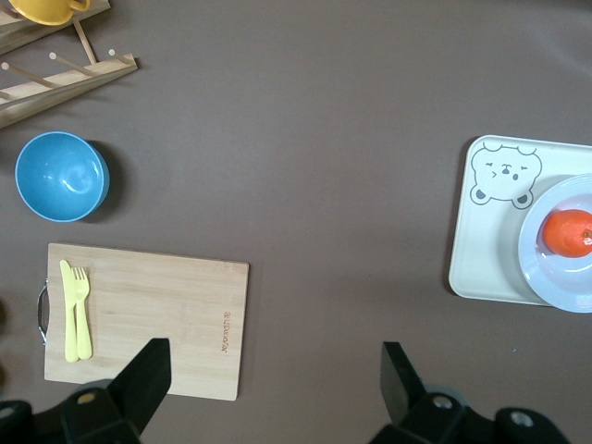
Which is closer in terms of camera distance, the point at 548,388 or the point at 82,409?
the point at 82,409

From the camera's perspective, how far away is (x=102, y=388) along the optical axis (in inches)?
4.45

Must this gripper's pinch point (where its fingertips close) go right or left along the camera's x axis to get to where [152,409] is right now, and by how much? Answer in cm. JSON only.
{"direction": "left", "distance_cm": 4.5}

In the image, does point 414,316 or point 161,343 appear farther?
point 414,316

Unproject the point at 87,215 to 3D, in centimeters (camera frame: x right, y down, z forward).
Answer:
(-32.1, -1.5, 54.0)

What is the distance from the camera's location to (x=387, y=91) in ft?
1.87

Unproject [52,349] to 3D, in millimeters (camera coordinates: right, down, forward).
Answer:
(-416, 208, 599)

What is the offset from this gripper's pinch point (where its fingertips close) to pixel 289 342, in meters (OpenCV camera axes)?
(-0.005, 0.135, 0.442)

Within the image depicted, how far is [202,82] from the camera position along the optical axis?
0.57 metres

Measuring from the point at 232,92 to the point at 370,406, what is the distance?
0.57 metres

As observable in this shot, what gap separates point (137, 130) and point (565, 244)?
27.37 inches

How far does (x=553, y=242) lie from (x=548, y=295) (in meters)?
0.09

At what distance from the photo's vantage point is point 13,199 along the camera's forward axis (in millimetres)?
587

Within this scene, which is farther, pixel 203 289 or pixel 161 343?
pixel 203 289

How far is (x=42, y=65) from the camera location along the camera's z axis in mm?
569

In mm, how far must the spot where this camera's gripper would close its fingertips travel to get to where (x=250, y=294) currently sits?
443

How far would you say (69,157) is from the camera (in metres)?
0.56

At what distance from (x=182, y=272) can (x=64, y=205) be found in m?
0.21

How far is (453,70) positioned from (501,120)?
112 millimetres

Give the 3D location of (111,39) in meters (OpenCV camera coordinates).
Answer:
(-0.297, -0.296, 0.563)

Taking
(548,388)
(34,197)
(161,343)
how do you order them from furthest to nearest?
1. (548,388)
2. (34,197)
3. (161,343)

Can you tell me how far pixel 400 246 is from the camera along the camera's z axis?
59.2 cm

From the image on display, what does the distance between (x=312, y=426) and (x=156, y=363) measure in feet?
1.88

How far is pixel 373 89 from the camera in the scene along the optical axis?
56.9cm

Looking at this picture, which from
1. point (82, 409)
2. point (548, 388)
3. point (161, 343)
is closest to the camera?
point (82, 409)

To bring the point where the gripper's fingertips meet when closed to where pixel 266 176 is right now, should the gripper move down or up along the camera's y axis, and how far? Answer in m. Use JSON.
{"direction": "up", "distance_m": 0.143}

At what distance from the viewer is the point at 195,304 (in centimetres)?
59.1
